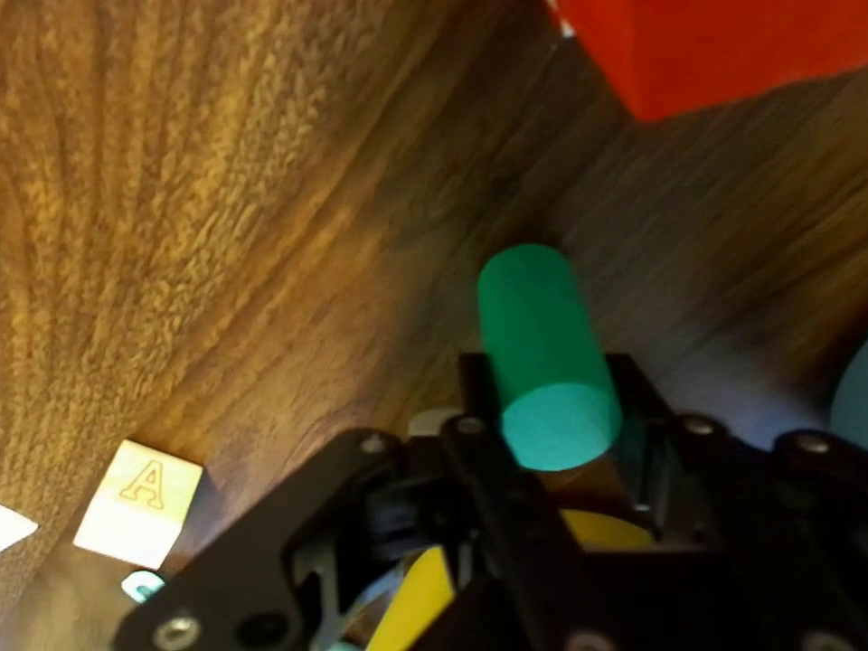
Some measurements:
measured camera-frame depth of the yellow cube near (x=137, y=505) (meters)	0.228
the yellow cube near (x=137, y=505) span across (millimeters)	32
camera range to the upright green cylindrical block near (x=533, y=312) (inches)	6.3
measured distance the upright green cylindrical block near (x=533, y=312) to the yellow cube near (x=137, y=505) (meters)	0.156
